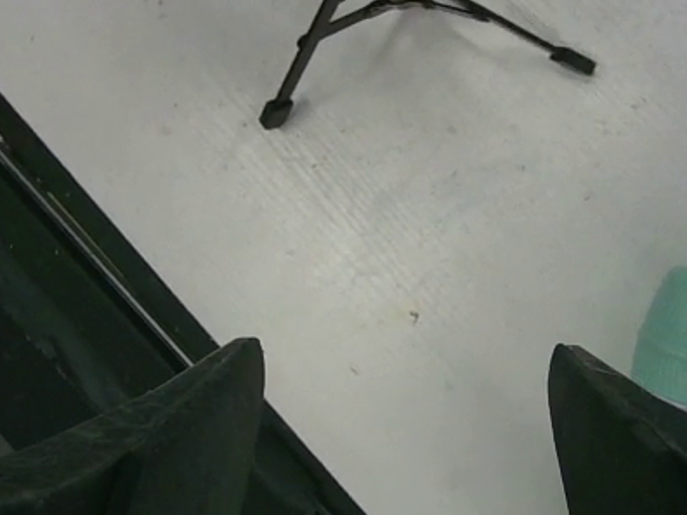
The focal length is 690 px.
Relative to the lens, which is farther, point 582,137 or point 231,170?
point 231,170

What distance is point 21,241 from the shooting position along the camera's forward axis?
46.8 centimetres

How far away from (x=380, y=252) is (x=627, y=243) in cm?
13.5

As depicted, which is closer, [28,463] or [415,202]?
[28,463]

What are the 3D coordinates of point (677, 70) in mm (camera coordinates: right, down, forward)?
(169, -95, 330)

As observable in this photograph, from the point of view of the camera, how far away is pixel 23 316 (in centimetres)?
47.2

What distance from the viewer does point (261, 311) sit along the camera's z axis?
419 millimetres

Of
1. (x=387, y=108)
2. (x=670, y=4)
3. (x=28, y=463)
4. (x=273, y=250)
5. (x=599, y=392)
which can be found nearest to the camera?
(x=28, y=463)

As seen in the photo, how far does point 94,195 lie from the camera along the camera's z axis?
1.469 feet

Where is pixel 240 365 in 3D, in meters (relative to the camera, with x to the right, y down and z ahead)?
(-0.020, 0.021, 0.135)

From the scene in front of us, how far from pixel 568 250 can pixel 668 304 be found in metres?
0.061

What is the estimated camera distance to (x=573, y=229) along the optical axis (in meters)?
0.354

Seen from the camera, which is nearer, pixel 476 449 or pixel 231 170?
pixel 476 449

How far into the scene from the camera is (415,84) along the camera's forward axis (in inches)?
14.74

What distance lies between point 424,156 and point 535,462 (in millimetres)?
182

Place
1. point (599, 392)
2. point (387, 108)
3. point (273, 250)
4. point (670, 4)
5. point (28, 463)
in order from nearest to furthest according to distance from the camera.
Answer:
1. point (28, 463)
2. point (599, 392)
3. point (670, 4)
4. point (387, 108)
5. point (273, 250)

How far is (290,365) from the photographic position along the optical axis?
1.367ft

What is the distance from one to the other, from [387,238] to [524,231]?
77 mm

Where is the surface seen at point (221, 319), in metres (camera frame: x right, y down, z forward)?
(-0.074, 0.038, 0.428)

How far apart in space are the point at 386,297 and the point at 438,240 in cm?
4.5

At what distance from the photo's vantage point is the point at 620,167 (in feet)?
1.127

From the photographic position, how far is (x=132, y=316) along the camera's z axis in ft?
1.473

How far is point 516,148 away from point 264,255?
16.0cm
